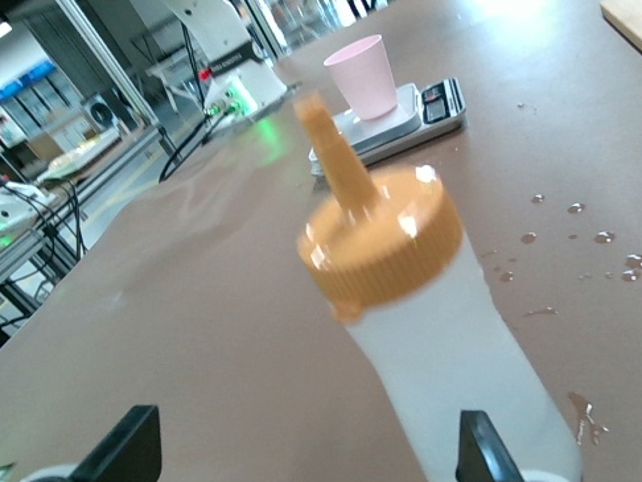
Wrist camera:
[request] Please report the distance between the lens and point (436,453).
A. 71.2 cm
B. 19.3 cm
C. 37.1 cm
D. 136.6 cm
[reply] B.
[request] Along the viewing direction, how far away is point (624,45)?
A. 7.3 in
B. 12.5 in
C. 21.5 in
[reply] C.
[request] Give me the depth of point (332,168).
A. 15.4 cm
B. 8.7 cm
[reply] A.
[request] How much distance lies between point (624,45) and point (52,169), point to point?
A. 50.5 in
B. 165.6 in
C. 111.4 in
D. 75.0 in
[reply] D.
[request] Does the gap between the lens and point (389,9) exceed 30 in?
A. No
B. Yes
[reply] B.
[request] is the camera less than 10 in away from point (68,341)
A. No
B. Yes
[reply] A.
